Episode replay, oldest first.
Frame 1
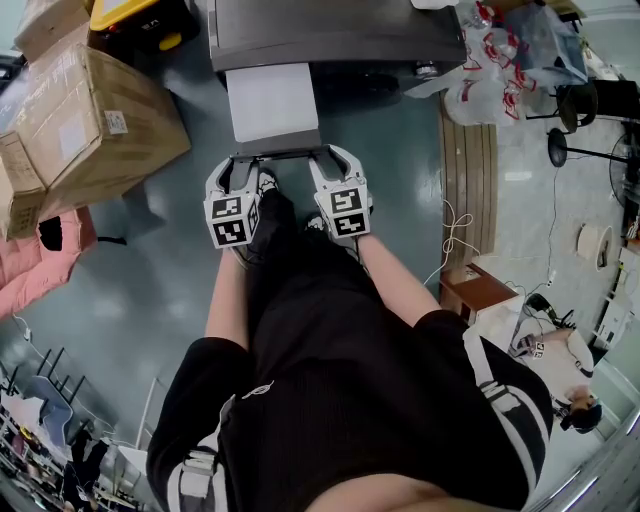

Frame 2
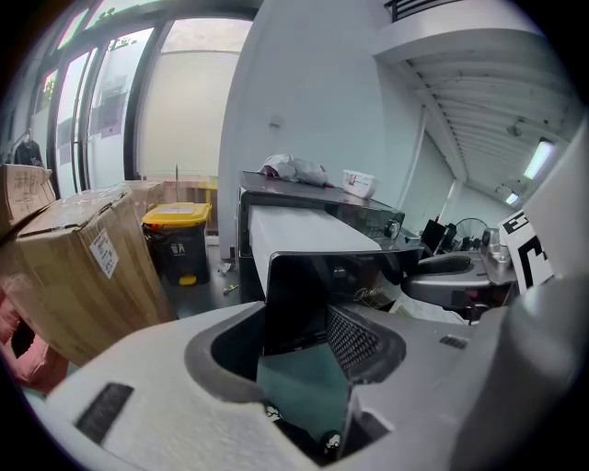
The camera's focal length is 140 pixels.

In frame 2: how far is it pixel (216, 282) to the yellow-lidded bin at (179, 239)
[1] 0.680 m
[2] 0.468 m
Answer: [2] 0.468 m
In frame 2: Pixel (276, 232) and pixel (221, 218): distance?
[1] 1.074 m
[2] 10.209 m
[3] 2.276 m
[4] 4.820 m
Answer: [1] 1.074 m
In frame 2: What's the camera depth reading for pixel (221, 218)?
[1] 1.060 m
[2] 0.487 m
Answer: [1] 1.060 m
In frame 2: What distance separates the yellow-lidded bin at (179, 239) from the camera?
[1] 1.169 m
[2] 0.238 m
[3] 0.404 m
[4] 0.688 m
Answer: [4] 0.688 m
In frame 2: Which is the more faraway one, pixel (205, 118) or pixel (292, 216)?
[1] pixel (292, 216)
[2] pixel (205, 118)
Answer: [2] pixel (205, 118)
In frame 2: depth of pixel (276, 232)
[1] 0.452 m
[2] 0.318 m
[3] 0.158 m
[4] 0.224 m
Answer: [3] 0.158 m
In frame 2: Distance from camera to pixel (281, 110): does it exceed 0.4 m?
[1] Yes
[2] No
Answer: [1] Yes
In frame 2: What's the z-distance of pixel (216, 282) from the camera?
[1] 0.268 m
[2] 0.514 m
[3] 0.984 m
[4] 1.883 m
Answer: [3] 0.984 m
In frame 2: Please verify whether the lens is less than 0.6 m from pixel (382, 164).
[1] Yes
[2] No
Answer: [2] No
